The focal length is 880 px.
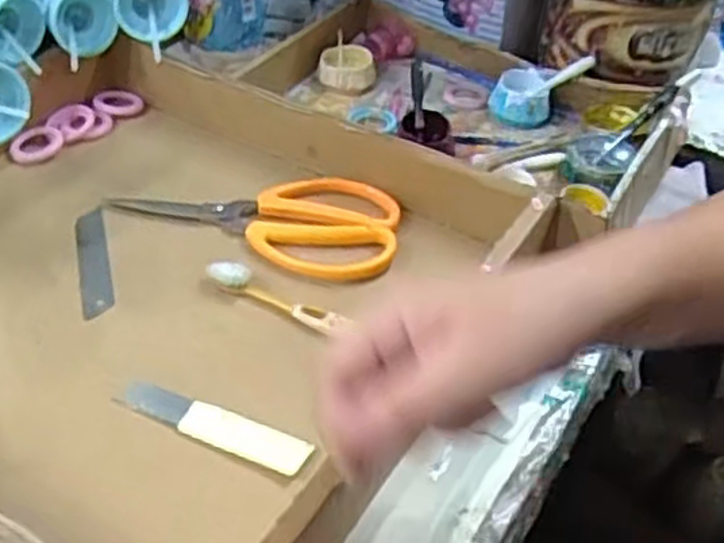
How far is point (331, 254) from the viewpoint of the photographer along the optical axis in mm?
552

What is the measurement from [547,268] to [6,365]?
0.294 metres

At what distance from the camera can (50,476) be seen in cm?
42.8

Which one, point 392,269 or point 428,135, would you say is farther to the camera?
point 428,135

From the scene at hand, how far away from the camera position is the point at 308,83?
2.328 ft

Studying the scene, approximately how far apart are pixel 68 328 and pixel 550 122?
0.404 meters

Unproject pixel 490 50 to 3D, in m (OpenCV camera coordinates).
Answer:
(0.106, -0.182, 0.714)

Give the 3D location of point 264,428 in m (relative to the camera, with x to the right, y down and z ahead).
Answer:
(-0.049, 0.078, 0.448)

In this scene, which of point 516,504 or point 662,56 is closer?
point 516,504

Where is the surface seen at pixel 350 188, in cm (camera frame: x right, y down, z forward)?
(-0.8, -5.7, 60.3)

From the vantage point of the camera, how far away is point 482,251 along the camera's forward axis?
576 millimetres

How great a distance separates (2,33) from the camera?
602 millimetres

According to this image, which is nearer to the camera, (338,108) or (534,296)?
(534,296)

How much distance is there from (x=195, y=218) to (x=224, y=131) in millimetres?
107

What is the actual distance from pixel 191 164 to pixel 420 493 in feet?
1.007

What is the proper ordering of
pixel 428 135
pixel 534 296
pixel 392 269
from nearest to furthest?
pixel 534 296
pixel 392 269
pixel 428 135

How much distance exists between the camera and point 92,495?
1.385 feet

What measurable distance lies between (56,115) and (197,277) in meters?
0.207

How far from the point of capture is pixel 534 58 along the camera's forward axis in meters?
0.724

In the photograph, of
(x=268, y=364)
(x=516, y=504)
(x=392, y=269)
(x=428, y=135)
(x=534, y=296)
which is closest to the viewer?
(x=534, y=296)

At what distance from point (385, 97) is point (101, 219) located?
259 millimetres

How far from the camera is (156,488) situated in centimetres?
42.6

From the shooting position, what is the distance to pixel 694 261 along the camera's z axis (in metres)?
0.358
